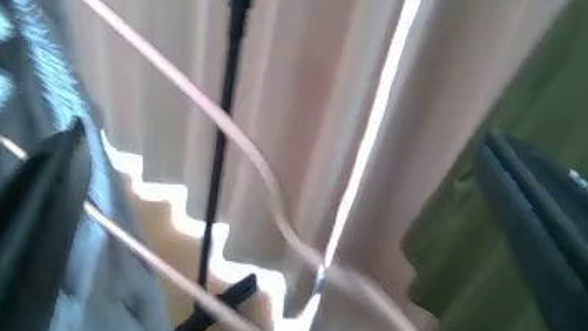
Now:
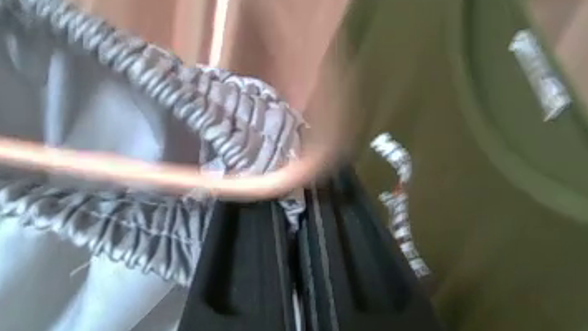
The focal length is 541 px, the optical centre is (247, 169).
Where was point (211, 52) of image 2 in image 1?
[387, 73]
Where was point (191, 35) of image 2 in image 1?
[370, 56]
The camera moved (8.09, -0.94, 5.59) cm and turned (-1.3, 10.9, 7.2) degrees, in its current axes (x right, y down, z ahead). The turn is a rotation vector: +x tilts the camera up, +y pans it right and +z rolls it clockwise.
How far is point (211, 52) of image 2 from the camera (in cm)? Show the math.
In image 1: (387, 73)
Lens distortion: small
Corrected for the turn = (387, 73) rotated by (1.3, -10.9, -7.2) degrees = (268, 53)
Parallax in x = 268 - 211 = 57 px
Pixels from centre = 268 - 247 = 21 px
Depth = (focal length × move right - pixels from centre × move ahead) / parallax = (541 × 8.09 - 21 × 5.59) / 57 = (4376.69 - 117.39) / 57 = 4259.3 / 57 = 74.7 cm
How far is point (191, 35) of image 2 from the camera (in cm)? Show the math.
In image 1: (370, 56)
Lens distortion: small
Corrected for the turn = (370, 56) rotated by (1.3, -10.9, -7.2) degrees = (250, 38)
Parallax in x = 250 - 191 = 59 px
Pixels from centre = 250 - 247 = 3 px
Depth = (focal length × move right - pixels from centre × move ahead) / parallax = (541 × 8.09 - 3 × 5.59) / 59 = (4376.69 - 16.77) / 59 = 4359.92 / 59 = 73.9 cm
